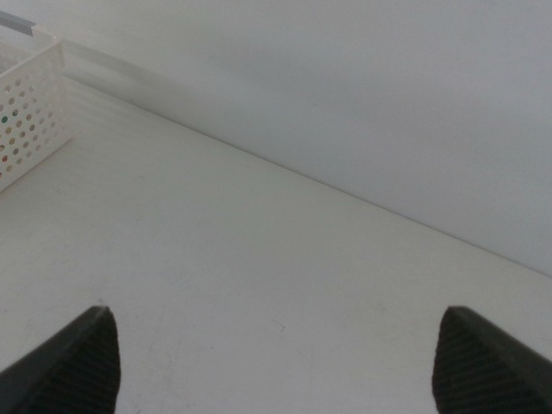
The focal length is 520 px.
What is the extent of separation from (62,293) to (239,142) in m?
0.307

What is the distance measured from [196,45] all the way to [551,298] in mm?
495

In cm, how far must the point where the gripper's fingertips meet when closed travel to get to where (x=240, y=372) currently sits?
38.3

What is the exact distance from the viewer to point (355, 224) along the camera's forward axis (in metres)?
0.631

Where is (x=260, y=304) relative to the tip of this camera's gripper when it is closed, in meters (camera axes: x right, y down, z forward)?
(-0.016, 0.068, 0.418)

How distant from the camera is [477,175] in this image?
0.565 meters

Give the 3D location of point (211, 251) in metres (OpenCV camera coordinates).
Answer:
(-0.073, 0.050, 0.580)

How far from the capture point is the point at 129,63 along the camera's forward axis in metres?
0.715

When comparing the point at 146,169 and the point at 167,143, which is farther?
the point at 167,143

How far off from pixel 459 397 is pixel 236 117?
1.971ft

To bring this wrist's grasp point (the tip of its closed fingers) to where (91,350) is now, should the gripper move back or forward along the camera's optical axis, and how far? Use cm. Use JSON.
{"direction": "back", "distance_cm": 2.0}

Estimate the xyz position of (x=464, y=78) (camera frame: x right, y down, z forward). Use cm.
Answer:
(17.7, -12.1, 50.8)

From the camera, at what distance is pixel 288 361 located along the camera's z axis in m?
0.494

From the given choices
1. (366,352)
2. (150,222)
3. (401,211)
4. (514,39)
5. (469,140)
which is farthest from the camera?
(401,211)

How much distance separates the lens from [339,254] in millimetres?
595

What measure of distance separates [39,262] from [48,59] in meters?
0.238

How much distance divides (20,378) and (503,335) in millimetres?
88

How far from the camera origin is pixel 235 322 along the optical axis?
518 millimetres

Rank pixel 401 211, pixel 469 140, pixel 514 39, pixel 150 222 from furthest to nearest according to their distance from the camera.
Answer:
1. pixel 401 211
2. pixel 150 222
3. pixel 469 140
4. pixel 514 39

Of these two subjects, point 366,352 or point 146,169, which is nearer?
point 366,352

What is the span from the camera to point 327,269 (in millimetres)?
578

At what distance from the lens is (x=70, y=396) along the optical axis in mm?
90

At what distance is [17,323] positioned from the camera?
49.4 centimetres

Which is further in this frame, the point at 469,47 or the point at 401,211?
the point at 401,211

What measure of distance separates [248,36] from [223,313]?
0.311 m

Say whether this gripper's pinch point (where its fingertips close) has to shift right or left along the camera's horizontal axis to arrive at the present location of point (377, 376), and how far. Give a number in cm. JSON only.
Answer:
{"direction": "right", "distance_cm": 9.5}

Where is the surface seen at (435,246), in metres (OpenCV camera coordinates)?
(0.184, 0.046, 0.617)
